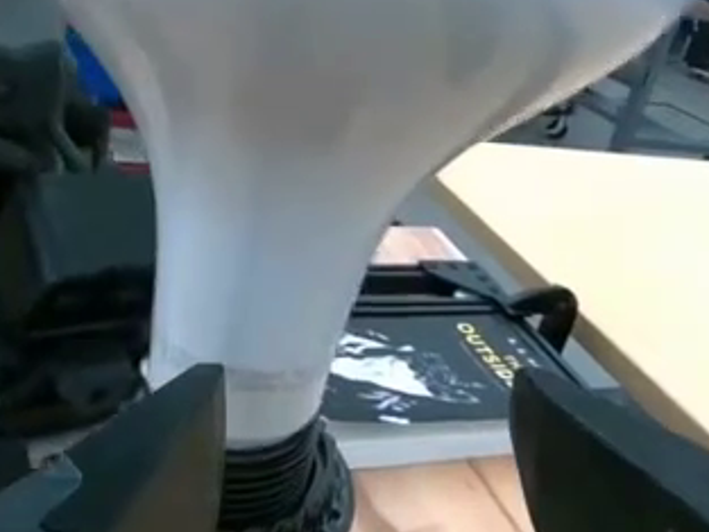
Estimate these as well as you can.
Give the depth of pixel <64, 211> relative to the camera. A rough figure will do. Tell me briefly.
The camera depth at pixel <64, 211> is 8 inches.
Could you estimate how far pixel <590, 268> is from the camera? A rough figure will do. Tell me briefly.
The camera is separated from pixel <590, 268> by 29 inches.
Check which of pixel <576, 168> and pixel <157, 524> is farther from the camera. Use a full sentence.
Given pixel <576, 168> and pixel <157, 524>, the farther one from the lens is pixel <576, 168>.
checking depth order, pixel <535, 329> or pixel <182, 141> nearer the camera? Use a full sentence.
Of pixel <535, 329> and pixel <182, 141>, nearest the camera position is pixel <182, 141>.
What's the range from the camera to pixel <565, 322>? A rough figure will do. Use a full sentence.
Relative to the camera, pixel <565, 322> sits at a depth of 25 inches.
